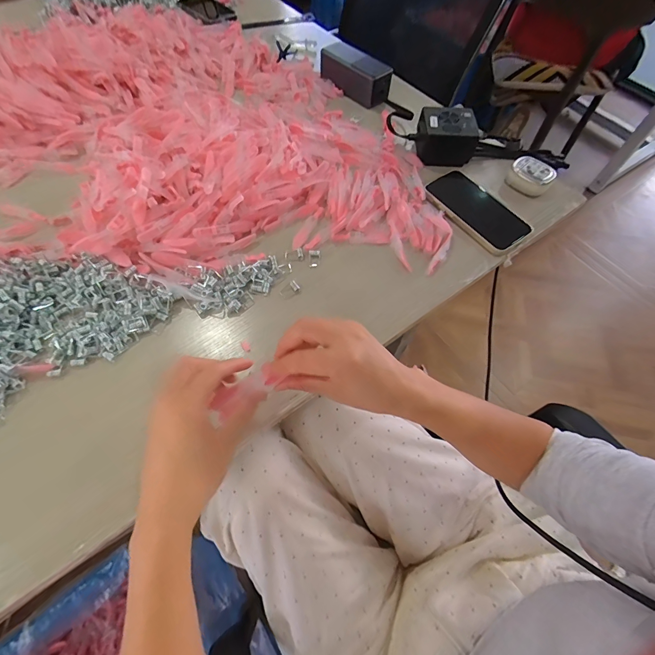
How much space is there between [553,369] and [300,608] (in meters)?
1.22

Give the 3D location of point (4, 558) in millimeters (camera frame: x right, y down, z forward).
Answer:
(-267, 191, 286)

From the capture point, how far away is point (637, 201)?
5.726ft

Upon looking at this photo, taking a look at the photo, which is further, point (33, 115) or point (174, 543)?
point (33, 115)

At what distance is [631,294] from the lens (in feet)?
4.58

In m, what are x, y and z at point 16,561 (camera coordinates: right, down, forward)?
(-0.256, 0.192, 0.285)

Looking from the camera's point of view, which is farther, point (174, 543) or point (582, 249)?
point (582, 249)

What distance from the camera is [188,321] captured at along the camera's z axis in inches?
15.31

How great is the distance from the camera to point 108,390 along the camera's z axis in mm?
356

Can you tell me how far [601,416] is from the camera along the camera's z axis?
48.46 inches

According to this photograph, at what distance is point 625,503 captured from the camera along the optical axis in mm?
249

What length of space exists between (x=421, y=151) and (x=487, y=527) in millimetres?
513

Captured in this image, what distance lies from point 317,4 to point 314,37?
5.798 ft

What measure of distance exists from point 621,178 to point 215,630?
252.4 centimetres

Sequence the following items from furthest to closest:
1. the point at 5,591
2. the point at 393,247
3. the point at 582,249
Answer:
the point at 582,249 > the point at 393,247 > the point at 5,591

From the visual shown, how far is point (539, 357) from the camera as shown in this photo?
4.064 feet

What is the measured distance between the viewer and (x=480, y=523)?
416 millimetres

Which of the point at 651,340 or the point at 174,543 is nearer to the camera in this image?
the point at 174,543

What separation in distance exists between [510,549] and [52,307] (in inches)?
23.28

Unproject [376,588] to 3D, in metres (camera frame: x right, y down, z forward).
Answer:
(0.057, 0.301, 0.399)

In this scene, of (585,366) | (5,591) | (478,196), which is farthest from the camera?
(585,366)

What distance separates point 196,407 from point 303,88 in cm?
58.9

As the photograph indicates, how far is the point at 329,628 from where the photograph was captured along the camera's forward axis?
0.36 meters
